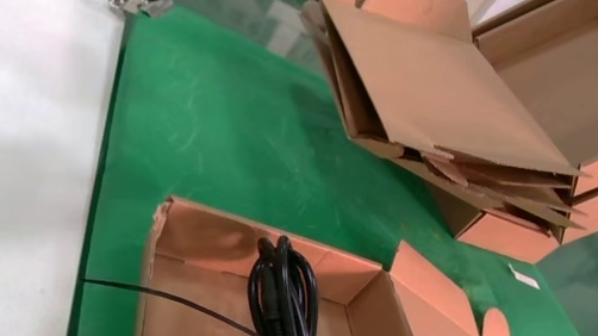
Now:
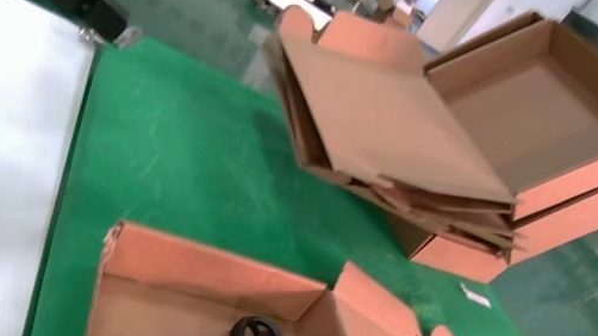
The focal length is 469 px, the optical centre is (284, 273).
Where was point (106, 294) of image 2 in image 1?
[155, 275]
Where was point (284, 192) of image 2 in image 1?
[325, 168]
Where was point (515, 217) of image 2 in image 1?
[576, 192]
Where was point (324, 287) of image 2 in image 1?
[380, 268]
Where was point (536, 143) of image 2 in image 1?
[597, 112]
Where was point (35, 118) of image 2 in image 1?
[70, 91]
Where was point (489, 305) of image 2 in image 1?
[537, 287]
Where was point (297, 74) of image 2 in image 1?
[343, 40]
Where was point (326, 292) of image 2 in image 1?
[382, 273]
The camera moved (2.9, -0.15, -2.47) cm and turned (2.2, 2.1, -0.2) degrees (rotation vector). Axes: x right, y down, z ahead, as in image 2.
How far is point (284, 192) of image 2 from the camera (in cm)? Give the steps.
Match in image 1: (325, 168)
Lens distortion: small
Without the rotation = (325, 168) rotated by (-2.2, -2.1, 0.2) degrees = (308, 187)
Disparity in x = 308 − 284 = 24 px
Pixels from centre = 308 − 284 = 24 px
Depth = (focal length × move right − pixels from centre × move ahead) / disparity = (469 × 2.9 − 24 × (-2.47)) / 24 = (1360.1 − (-59.28)) / 24 = 1419.38 / 24 = 59.1 cm
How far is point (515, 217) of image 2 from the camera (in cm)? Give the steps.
Match in image 1: (576, 192)
Lens distortion: small
Without the rotation = (576, 192) rotated by (-2.2, -2.1, 0.2) degrees = (551, 213)
Disparity in x = 551 − 515 = 36 px
Pixels from centre = 551 − 284 = 267 px
Depth = (focal length × move right − pixels from centre × move ahead) / disparity = (469 × 2.9 − 267 × (-2.47)) / 36 = (1360.1 − (-659.49)) / 36 = 2019.59 / 36 = 56.1 cm
